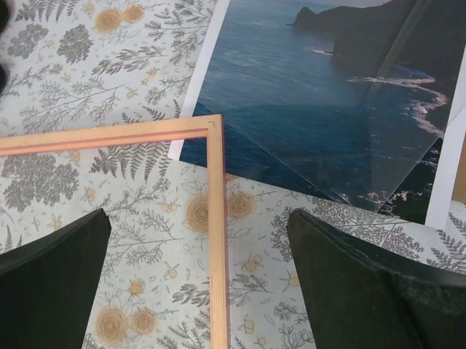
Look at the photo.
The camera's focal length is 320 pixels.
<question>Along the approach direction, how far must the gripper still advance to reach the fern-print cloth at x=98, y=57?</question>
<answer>33.3 centimetres.</answer>
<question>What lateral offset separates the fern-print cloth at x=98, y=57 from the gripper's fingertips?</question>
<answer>Left: 14.1 centimetres.</answer>
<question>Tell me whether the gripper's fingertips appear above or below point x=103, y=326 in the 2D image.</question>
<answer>Above.</answer>
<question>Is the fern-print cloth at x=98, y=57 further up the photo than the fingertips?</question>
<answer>Yes.</answer>
